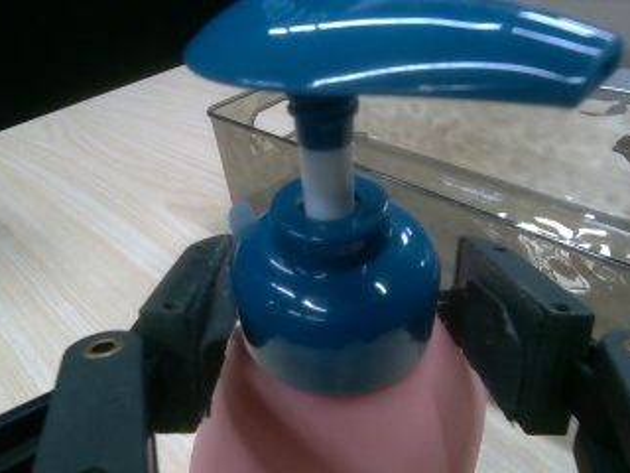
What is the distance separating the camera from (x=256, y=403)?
7.5 centimetres

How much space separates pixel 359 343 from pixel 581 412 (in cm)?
3.6

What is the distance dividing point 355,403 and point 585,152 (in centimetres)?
27.2

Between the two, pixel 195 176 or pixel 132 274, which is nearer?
pixel 132 274

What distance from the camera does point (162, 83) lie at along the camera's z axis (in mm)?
542

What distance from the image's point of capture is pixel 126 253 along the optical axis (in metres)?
0.284

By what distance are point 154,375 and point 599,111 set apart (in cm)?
28.7

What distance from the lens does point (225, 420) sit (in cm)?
8.0

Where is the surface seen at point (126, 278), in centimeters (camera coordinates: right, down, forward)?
(-11.8, 2.7, 26.4)

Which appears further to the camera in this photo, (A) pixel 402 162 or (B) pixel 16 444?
(A) pixel 402 162

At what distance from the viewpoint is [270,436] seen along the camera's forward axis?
0.242 ft

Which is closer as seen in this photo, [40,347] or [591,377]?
[591,377]

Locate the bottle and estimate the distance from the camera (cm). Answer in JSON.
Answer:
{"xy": [341, 422], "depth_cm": 7.0}

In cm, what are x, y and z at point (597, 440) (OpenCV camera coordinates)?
(4.1, 3.0, 6.3)

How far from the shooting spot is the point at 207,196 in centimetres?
33.0

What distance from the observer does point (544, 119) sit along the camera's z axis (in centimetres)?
27.8

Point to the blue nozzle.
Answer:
[410, 46]

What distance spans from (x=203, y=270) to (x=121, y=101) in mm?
503

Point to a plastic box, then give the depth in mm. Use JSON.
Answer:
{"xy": [577, 198], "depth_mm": 290}

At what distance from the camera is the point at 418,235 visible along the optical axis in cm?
7.0
